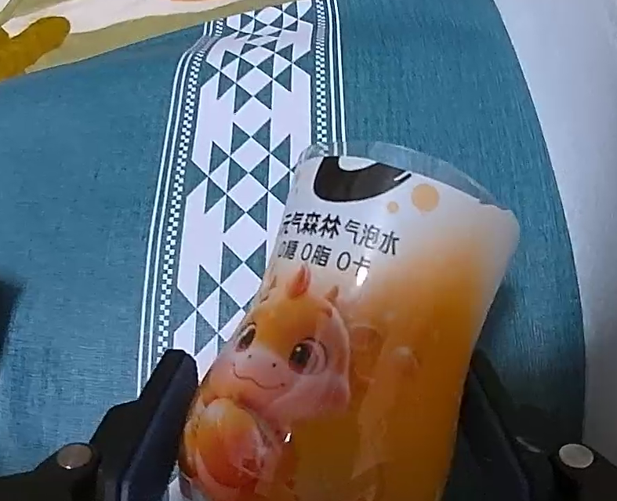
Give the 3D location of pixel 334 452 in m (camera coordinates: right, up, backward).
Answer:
(0.004, -0.036, -0.080)

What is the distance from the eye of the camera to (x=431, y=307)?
8.9 centimetres

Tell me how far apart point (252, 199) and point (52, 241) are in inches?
3.25

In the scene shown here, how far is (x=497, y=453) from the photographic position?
8.0cm

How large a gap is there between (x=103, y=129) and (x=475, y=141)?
15.1 centimetres

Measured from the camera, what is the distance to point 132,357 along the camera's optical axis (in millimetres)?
150

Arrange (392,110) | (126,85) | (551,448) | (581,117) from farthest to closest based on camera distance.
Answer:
(126,85) → (392,110) → (581,117) → (551,448)

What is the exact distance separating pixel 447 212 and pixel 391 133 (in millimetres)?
86

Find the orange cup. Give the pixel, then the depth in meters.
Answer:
[342,361], 0.084 meters

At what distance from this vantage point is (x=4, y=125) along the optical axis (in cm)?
20.1

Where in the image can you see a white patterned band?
(255,142)

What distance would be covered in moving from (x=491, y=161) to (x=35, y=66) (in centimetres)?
54.6

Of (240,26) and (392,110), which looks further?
(240,26)

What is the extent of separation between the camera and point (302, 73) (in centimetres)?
18.4

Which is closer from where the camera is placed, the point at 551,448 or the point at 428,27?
the point at 551,448

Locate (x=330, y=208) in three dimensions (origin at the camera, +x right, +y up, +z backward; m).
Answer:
(0.004, 0.008, -0.095)

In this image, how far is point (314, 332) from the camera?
0.09 m

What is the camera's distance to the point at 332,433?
0.08 meters

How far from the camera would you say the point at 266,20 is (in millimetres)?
218
